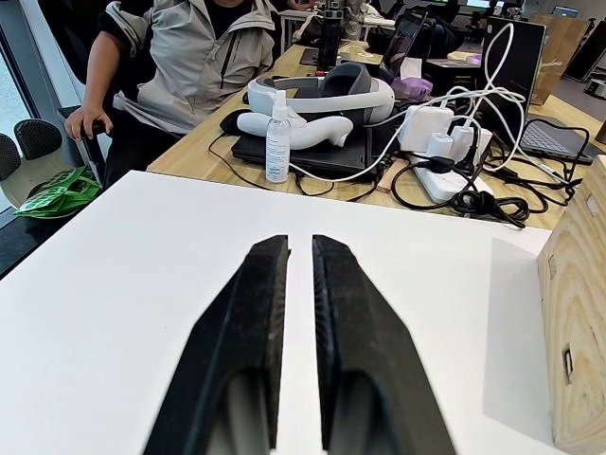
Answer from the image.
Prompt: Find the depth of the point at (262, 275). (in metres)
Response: About 0.071 metres.

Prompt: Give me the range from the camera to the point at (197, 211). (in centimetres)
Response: About 39.3 centimetres.

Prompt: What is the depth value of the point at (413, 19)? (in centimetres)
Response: About 82.8 centimetres.

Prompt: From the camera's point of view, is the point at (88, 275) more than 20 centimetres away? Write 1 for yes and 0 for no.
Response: 1

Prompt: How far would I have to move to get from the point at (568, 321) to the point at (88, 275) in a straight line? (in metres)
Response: About 0.455 metres.

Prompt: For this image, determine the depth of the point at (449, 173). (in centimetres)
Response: About 48.4 centimetres.

